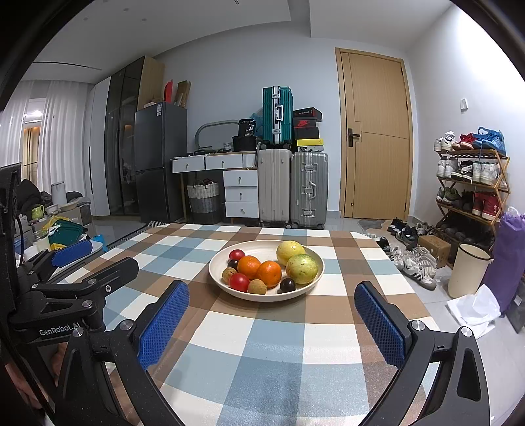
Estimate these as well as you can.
<question>In the real world, how wide is the yellow-green globes? A rough figure will do.</question>
<answer>51 millimeters.</answer>
<question>distance from camera to the table stand ribbed hard-shell suitcases? A rough figure will do.</question>
<answer>1766 millimeters.</answer>
<question>Say the depth of the bowl. A rough figure will do.</question>
<answer>248 millimeters.</answer>
<question>Between the wooden door and the oranges, what's closest to the camera?</question>
<answer>The oranges.</answer>
